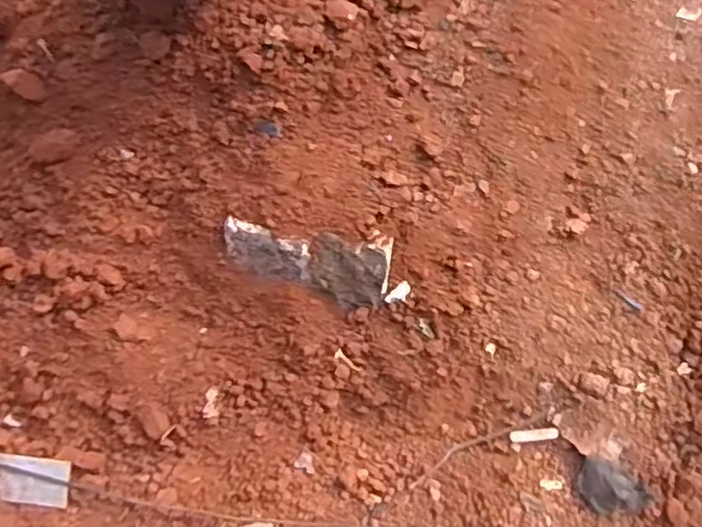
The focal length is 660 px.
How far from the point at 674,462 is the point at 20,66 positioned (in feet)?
5.472

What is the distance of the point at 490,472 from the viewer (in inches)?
55.36

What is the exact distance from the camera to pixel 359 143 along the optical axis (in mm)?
1436

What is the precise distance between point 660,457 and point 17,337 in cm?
144.2

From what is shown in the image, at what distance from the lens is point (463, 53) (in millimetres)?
1484

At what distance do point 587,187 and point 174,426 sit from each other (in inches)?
41.95

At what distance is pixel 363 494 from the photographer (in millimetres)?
1439

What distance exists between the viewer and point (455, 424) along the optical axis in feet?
4.818

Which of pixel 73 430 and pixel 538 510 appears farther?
pixel 73 430

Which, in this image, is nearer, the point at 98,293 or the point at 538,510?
the point at 538,510

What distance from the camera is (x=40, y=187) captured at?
60.86 inches

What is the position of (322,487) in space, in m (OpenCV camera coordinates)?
(-0.058, 0.486, 1.461)

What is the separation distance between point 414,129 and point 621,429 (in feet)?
2.597

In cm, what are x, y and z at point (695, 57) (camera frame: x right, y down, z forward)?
(80.9, -48.3, 147.0)

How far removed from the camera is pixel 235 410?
1.515m

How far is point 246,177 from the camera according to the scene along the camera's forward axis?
56.10 inches

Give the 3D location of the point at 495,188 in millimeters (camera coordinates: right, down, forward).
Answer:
(330, -170, 1476)

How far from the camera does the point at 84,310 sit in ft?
5.001

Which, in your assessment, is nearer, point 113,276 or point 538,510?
point 538,510

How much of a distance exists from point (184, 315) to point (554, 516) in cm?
91.5

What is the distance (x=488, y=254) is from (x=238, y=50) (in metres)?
0.694
